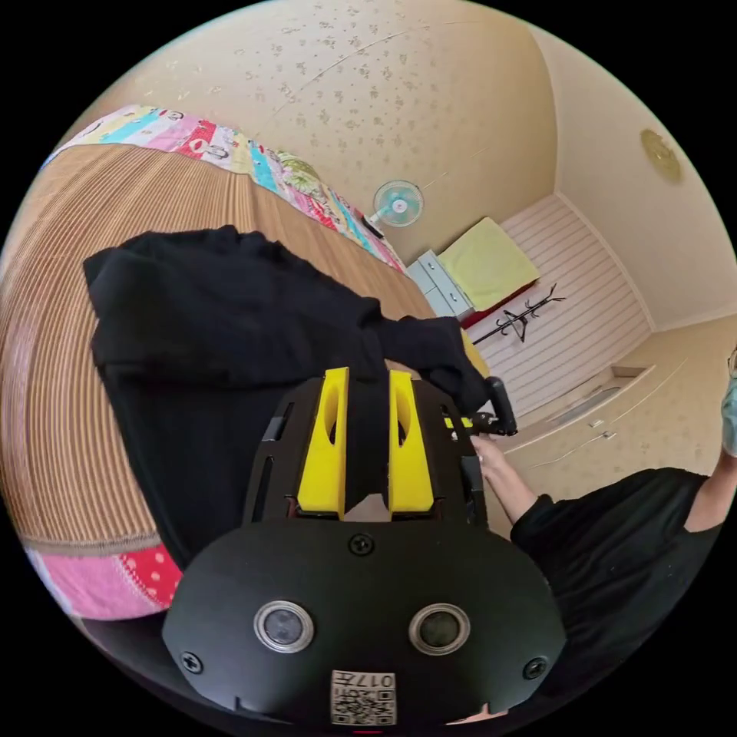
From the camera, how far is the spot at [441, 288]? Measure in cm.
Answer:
Depth: 240.9 centimeters.
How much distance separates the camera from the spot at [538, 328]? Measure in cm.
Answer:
I'd estimate 232.8 centimeters.
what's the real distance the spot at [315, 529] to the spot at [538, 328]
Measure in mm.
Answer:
They're about 3256 millimeters apart.
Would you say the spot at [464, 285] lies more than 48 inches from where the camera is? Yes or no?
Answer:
Yes
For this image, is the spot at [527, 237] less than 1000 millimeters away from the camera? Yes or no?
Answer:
No
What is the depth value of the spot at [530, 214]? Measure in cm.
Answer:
Close to 213.5 centimeters.
